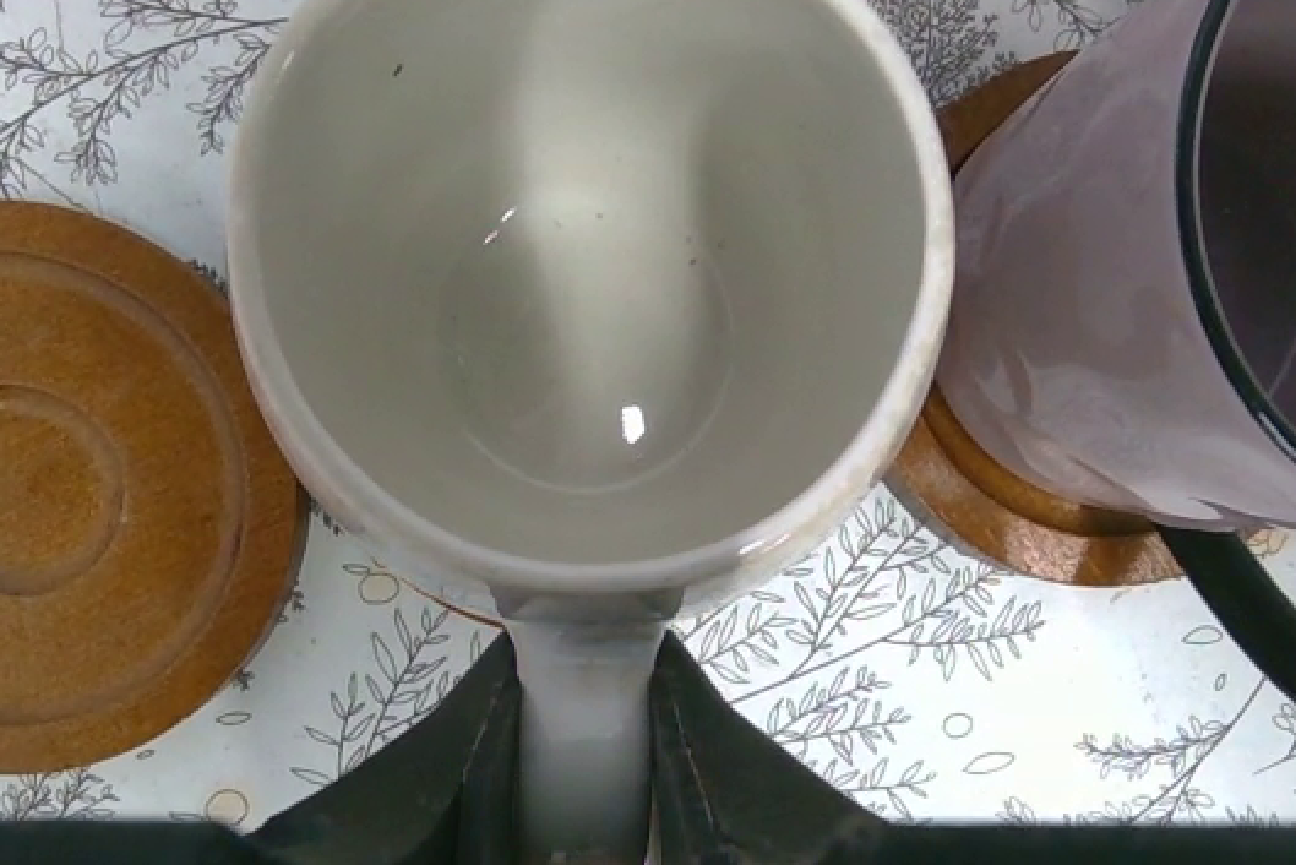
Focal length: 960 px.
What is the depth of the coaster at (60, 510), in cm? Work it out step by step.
Actual span ≈ 10.7 cm
Edges: (60, 209), (60, 768)
Apparent span = 768 - 209 = 559 px
Depth = focal length · actual span / apparent span = 960 · 10.7 / 559 = 18.4 cm
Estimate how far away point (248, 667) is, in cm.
19.5
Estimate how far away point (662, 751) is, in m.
0.098
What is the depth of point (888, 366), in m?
0.109
